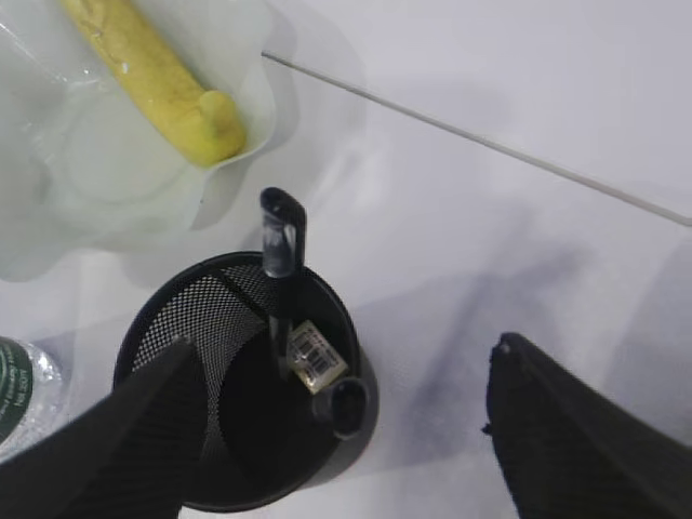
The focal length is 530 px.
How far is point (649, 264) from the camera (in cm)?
26.7
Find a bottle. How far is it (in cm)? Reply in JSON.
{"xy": [16, 389], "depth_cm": 24.9}
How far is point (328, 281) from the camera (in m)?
0.29
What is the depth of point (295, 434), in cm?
25.5
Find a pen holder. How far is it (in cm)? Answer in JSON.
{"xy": [216, 314], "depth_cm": 22.7}
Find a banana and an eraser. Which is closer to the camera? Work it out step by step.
Banana: at (151, 76), depth ≈ 31.7 cm
Eraser: at (315, 356), depth ≈ 26.1 cm
Comparison: 26.1 < 31.7
Closer to the camera: eraser
